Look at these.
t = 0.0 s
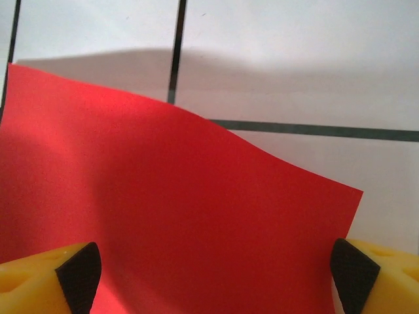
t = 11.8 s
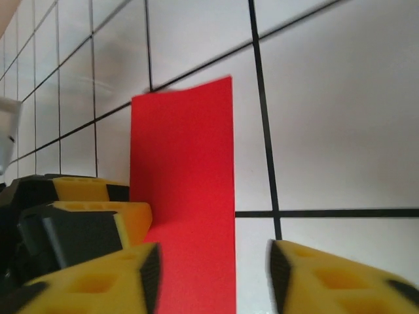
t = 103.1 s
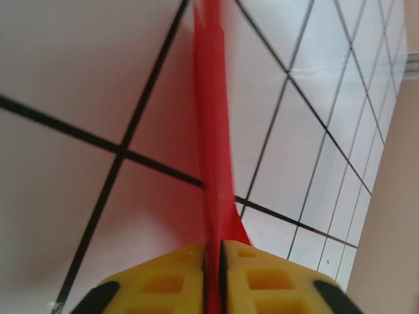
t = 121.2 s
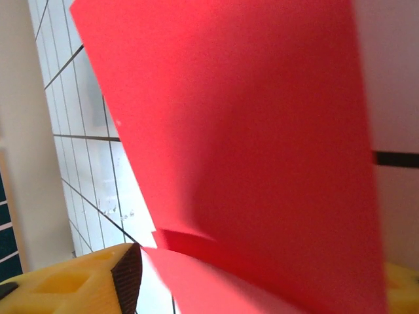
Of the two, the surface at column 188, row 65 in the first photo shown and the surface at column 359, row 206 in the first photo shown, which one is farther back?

surface at column 188, row 65 in the first photo shown

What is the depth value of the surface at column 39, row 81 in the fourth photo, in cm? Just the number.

59.7

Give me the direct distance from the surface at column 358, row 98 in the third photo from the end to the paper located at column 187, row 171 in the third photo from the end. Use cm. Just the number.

11.4

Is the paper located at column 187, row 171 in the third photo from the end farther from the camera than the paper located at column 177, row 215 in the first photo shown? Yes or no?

Yes.

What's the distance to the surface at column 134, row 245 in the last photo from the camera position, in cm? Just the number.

8.7

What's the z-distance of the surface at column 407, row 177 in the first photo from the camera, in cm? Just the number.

9.0

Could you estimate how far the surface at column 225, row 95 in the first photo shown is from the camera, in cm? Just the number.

10.9

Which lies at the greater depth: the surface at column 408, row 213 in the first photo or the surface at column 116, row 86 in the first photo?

surface at column 116, row 86 in the first photo

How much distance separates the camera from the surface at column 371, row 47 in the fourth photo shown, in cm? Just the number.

6.8

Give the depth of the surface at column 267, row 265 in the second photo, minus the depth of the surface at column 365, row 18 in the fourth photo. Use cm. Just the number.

7.4

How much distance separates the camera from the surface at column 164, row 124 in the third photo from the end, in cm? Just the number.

20.2

